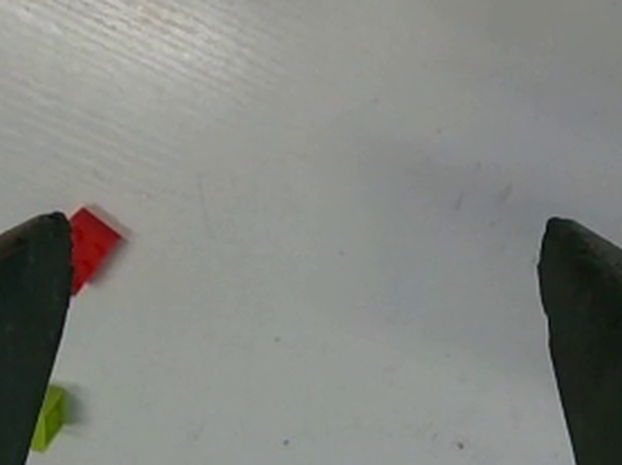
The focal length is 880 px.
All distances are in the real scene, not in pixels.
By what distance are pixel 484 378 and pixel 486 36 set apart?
109 millimetres

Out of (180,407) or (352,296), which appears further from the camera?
(180,407)

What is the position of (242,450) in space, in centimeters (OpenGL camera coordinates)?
(-2.3, -7.4, -31.4)

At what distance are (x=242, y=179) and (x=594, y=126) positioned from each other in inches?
4.10

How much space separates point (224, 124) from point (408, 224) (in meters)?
0.063

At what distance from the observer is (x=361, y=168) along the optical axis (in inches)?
10.22

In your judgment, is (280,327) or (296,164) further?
(280,327)

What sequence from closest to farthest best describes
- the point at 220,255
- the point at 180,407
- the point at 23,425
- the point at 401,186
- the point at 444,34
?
the point at 23,425, the point at 444,34, the point at 401,186, the point at 220,255, the point at 180,407

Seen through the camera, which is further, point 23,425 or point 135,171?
point 135,171

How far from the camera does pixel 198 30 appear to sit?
252 millimetres

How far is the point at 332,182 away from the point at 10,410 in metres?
0.151

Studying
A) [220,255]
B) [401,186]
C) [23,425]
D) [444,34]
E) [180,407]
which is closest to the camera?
[23,425]

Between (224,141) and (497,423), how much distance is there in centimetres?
12.5

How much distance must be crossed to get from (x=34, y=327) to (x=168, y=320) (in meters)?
0.163

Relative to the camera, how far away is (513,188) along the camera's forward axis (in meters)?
0.253

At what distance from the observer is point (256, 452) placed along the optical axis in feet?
1.029

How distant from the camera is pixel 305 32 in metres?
0.245

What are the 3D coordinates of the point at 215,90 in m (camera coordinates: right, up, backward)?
(-0.028, 0.042, -0.259)

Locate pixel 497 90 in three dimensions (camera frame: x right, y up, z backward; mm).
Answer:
(52, 40, -241)

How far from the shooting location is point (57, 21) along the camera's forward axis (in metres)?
0.260

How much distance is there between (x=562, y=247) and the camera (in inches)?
5.23

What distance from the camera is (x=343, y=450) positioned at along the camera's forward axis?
30.5 cm

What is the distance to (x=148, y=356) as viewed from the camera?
305 mm
